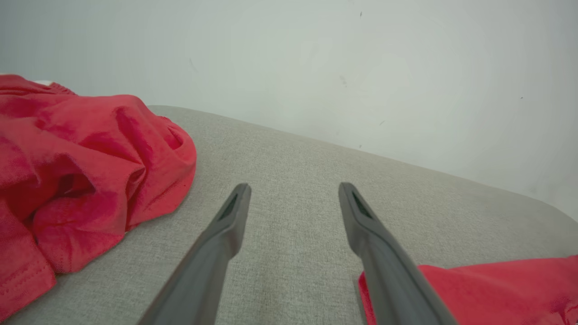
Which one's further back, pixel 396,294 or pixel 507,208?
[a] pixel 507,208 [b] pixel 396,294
a
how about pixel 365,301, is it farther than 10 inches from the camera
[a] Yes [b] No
b
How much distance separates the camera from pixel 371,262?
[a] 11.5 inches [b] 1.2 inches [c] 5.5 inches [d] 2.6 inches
d
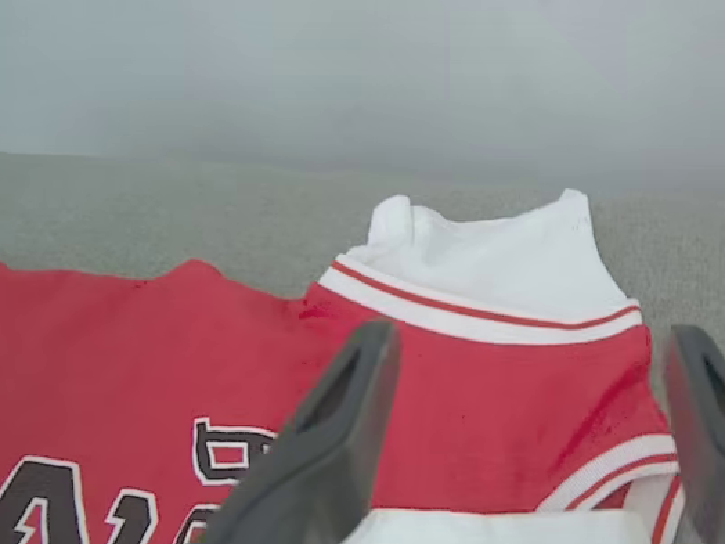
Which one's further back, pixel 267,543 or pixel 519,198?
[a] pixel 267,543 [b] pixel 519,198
b
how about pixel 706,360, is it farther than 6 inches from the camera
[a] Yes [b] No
b
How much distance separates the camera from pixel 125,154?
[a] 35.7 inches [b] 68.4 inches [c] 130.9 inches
a
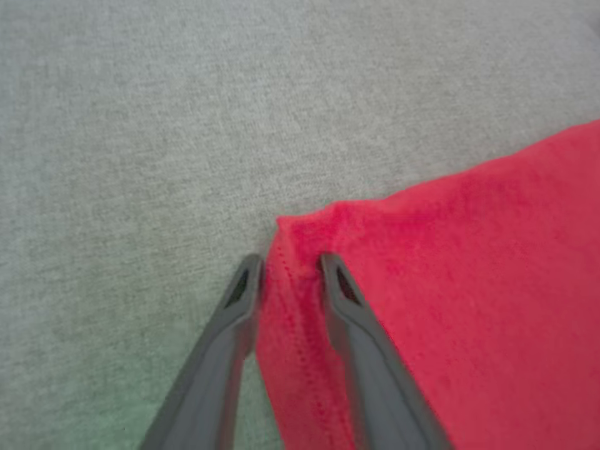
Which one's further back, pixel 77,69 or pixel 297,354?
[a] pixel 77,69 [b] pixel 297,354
a
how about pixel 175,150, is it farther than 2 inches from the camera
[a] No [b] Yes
b
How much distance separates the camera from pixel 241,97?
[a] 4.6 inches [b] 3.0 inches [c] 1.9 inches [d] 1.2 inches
a
